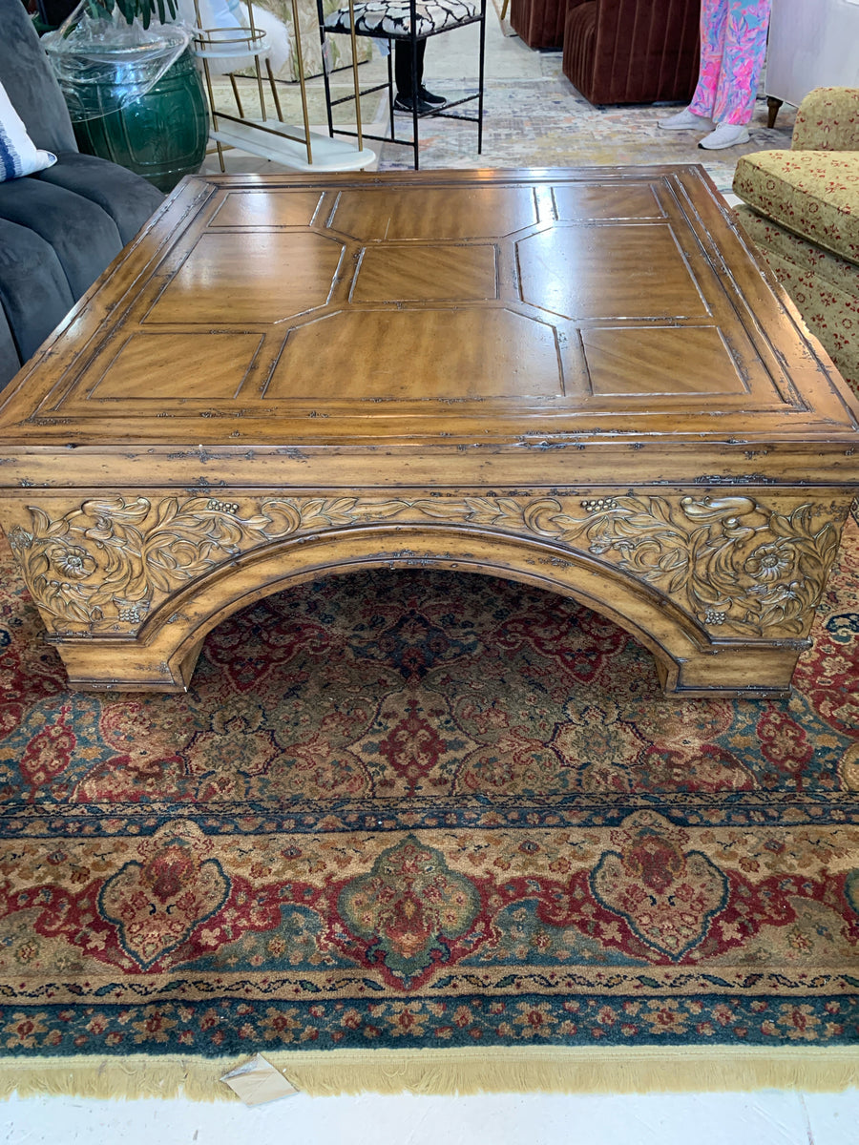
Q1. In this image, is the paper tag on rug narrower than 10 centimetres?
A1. yes

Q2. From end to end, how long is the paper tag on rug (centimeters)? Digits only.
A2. 9

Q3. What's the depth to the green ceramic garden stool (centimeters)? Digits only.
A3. 313

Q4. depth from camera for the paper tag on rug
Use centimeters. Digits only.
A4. 134

